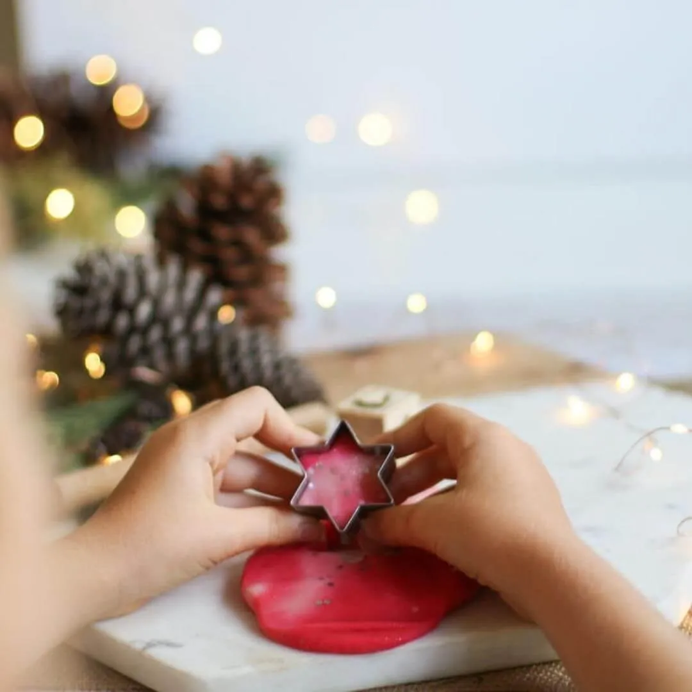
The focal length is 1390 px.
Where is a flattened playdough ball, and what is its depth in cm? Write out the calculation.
Location: (351, 597)
Endpoints: (243, 595), (475, 591)
Size in pixels = √((475 − 243)² + (595 − 591)²) = 232 px
True size ≈ 8.1 cm
Depth = focal length × true size / size in pixels = 1390 × 8.1 / 232 = 48.5 cm
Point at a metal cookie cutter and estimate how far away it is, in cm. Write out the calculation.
Location: (358, 507)
Endpoints: (310, 515), (379, 444)
Size in pixels = √((379 − 310)² + (515 − 444)²) = 99 px
True size ≈ 3.8 cm
Depth = focal length × true size / size in pixels = 1390 × 3.8 / 99 = 53.4 cm
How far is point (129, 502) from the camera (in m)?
0.489
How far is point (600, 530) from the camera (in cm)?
52.9
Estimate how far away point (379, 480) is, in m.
0.529
